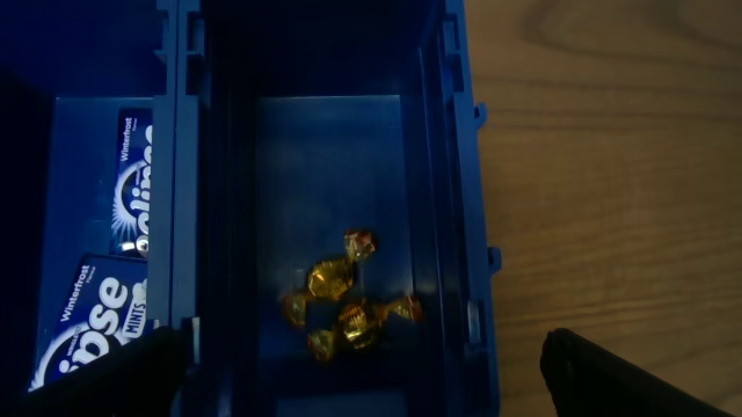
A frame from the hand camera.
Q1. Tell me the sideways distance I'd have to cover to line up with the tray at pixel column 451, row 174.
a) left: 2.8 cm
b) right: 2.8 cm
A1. b

